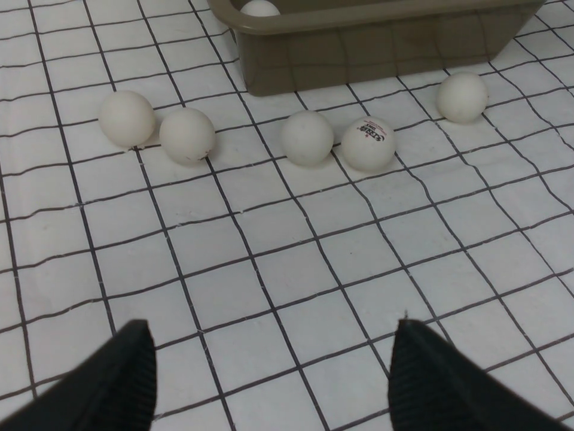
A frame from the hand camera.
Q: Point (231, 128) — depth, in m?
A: 0.434 metres.
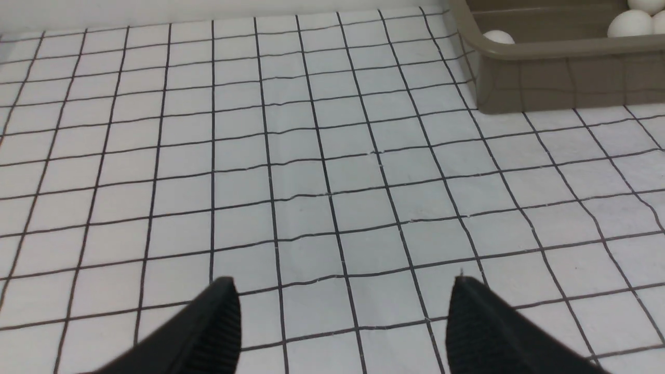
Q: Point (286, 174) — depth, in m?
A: 0.400 metres.
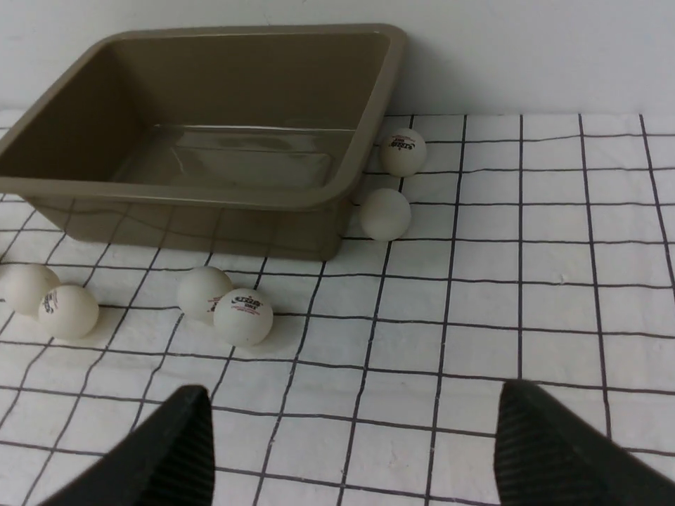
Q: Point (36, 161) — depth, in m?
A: 0.535 metres.
